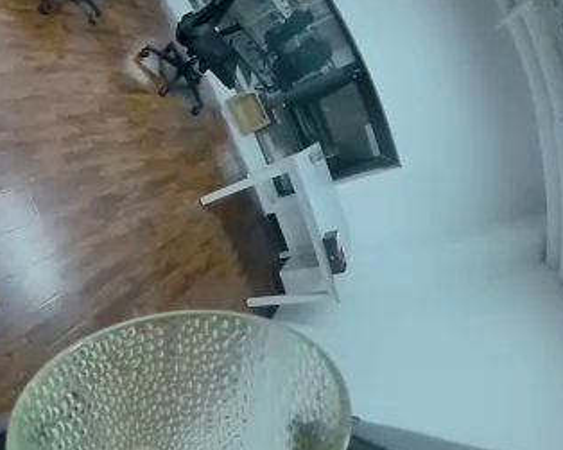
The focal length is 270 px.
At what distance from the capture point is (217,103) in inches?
93.68

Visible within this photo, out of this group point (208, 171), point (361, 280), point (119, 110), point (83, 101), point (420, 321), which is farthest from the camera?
point (361, 280)

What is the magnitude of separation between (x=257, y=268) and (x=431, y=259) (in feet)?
4.473

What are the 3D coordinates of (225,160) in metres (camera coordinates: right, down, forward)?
(-0.431, -0.527, 2.188)

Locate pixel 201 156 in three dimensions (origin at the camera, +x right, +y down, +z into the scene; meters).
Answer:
(-0.542, -0.500, 1.901)

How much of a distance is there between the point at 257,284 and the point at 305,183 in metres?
0.938

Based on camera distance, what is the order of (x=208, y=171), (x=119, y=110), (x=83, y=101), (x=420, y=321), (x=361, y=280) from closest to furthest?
1. (x=83, y=101)
2. (x=119, y=110)
3. (x=420, y=321)
4. (x=208, y=171)
5. (x=361, y=280)

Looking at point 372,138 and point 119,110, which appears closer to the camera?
point 119,110

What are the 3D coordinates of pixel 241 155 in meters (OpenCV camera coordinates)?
(-0.338, -0.631, 2.467)

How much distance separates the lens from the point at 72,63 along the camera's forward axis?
3.612 feet

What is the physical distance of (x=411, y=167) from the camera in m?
2.143

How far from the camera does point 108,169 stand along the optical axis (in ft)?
3.761

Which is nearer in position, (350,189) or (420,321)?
(420,321)

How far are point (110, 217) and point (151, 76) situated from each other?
1.162 m

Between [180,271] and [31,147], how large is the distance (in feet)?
3.160

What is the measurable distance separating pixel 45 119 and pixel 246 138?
185.0cm

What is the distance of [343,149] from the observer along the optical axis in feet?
8.189

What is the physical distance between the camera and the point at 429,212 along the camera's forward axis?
2.175 m

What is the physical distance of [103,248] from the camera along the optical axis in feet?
3.295

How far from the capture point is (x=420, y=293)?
6.048ft

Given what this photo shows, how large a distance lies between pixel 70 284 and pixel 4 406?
1.733 feet

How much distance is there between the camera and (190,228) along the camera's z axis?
1579 millimetres
